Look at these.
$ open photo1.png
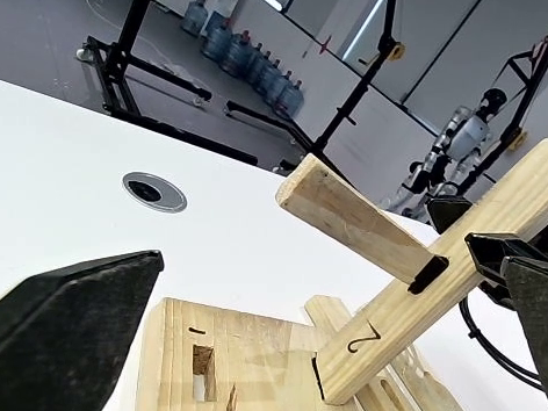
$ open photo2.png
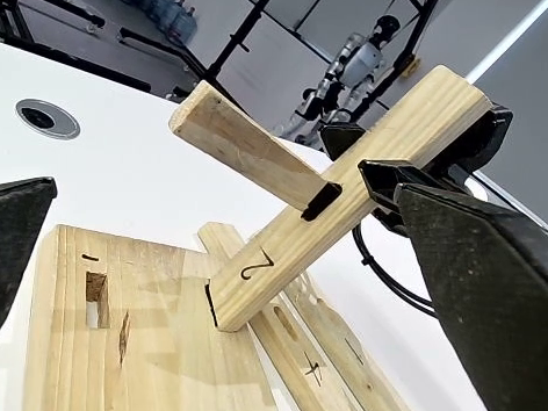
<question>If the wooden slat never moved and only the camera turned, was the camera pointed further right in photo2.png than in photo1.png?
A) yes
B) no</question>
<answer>A</answer>
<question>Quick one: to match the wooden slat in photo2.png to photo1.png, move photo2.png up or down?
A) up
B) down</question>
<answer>B</answer>
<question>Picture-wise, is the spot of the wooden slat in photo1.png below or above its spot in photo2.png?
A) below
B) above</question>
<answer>A</answer>
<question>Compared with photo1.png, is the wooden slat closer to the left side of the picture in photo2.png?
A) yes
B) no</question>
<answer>A</answer>
